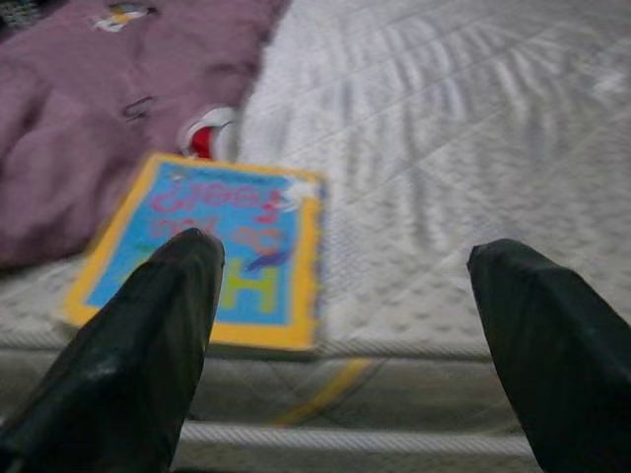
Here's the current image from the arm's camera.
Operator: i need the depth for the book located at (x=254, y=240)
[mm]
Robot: 328 millimeters
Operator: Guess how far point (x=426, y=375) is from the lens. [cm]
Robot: 27.1 centimeters
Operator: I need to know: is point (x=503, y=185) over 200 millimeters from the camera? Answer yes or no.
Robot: yes
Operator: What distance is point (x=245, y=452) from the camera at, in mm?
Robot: 316 millimeters
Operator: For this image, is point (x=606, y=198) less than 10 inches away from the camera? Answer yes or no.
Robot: no
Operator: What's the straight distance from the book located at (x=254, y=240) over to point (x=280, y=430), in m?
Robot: 0.145 meters
